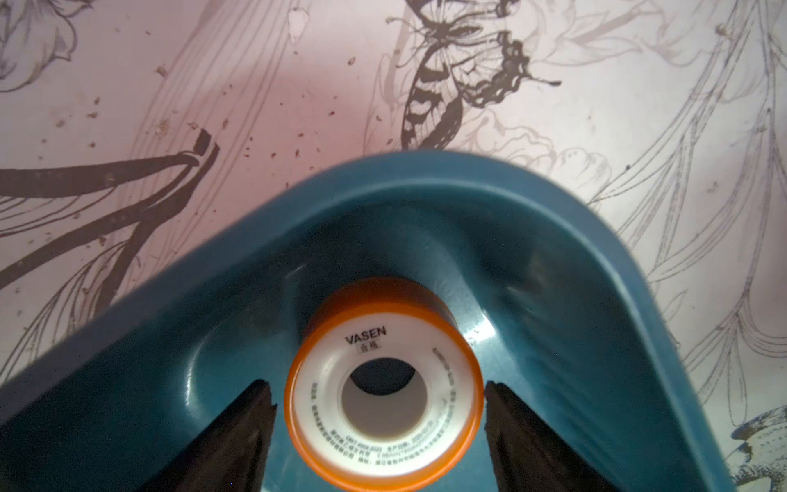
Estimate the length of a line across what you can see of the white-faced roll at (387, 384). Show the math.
Real span ≈ 6.5 cm
Edge pixels: (287, 384), (482, 384)
Span in the image = 482 − 287 = 195 px
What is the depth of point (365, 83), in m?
0.10
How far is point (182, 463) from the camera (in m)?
0.06
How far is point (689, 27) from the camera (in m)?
0.10
